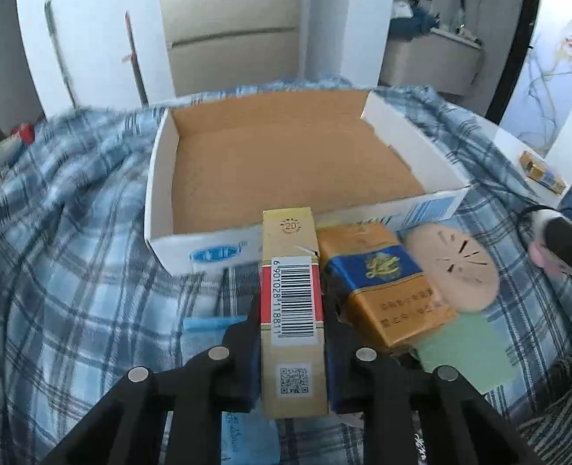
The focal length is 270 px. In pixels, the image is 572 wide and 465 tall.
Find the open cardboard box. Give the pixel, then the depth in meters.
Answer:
(213, 248), 0.153 meters

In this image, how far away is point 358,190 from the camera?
0.747 ft

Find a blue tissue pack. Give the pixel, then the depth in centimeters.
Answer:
[204,332], 13.6 centimeters

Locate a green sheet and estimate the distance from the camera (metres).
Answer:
(463, 345), 0.122 metres

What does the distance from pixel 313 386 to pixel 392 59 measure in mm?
1560

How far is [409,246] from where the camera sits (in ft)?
0.540

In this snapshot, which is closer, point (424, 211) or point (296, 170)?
point (424, 211)

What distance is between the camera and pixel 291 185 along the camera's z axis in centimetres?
22.9

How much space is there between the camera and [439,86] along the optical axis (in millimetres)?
1292

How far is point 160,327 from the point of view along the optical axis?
142 millimetres

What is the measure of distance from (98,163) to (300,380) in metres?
0.277

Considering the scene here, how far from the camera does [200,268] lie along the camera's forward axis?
0.165m

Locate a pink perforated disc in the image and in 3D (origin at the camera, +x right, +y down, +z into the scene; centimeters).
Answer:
(454, 261), at (11.5, 2.0, 15.8)

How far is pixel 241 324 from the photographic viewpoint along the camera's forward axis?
0.096m

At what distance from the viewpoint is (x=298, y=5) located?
0.761m

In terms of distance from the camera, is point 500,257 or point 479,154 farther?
point 479,154

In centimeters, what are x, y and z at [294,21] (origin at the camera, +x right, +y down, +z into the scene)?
(2.7, -82.4, 81.7)

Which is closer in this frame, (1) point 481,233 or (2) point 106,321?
(2) point 106,321

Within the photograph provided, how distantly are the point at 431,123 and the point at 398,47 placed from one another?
1.206m

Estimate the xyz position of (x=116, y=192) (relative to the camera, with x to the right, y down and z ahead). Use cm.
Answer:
(-16.2, -3.8, 21.9)

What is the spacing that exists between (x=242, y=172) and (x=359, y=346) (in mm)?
190
